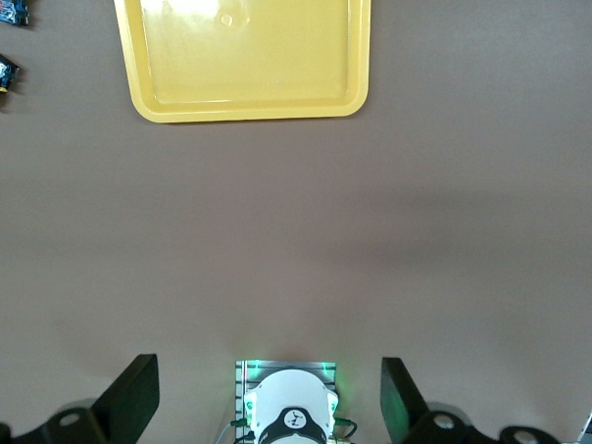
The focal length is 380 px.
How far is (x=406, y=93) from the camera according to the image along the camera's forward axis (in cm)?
57.0

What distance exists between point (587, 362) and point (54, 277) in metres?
1.05

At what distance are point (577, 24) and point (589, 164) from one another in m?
0.22

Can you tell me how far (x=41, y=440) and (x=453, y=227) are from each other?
0.65 meters

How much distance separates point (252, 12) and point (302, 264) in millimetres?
397

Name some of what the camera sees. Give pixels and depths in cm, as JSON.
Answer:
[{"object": "yellow tray", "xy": [243, 48], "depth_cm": 54.0}]

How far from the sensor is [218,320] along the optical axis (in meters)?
0.70

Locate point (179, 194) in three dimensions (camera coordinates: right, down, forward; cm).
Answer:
(-18.8, -4.4, 61.5)

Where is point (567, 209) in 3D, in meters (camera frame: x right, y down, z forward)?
(0.469, -0.022, 0.647)

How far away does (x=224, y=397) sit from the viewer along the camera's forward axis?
2.529 feet

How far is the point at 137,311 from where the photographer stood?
69.0 cm

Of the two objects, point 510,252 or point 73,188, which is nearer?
point 73,188

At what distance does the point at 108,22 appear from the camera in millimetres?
524

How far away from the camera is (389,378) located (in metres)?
0.13

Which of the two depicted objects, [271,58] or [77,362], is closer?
[271,58]

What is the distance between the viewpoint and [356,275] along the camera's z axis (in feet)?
2.22

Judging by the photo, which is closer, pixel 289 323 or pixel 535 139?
pixel 535 139

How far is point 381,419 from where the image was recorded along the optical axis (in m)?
0.81
